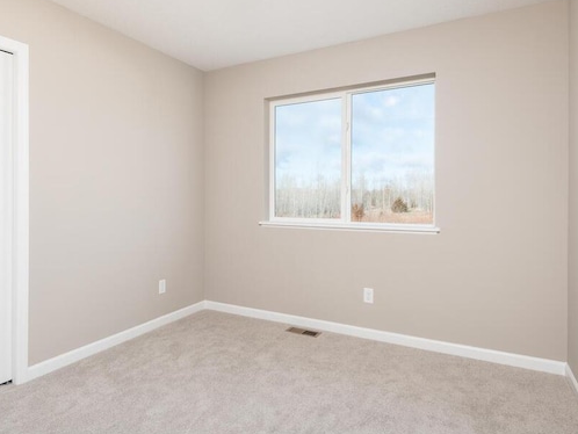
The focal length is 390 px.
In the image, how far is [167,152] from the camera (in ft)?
12.0

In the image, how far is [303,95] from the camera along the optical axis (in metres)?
3.74

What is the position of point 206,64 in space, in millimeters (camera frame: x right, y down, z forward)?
(-840, -1540, 3883)

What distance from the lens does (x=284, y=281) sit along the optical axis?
379 cm

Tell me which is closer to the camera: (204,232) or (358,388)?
(358,388)

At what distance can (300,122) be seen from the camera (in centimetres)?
384

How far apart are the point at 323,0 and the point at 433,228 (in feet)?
6.10

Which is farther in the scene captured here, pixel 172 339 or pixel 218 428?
pixel 172 339

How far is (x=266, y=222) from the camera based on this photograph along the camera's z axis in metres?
3.88

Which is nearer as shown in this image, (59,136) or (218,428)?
(218,428)

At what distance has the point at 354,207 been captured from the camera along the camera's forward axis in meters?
3.59

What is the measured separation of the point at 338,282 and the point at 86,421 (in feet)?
7.16

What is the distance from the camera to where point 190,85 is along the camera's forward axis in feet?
12.9

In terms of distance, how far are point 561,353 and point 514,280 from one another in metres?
0.54

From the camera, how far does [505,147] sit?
2.89 meters

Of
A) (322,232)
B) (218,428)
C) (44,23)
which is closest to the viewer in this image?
(218,428)

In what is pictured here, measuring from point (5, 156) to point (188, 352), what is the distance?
6.16ft

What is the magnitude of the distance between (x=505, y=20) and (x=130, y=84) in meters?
2.90

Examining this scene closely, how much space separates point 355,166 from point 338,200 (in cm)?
34

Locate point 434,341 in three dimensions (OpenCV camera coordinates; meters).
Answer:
(1.13, 0.97, 3.18)

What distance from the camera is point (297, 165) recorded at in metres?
3.86

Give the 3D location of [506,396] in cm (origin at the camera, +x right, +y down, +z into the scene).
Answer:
(130, 107, 248)

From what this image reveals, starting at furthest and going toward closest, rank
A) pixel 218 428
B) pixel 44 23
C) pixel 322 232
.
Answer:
pixel 322 232
pixel 44 23
pixel 218 428
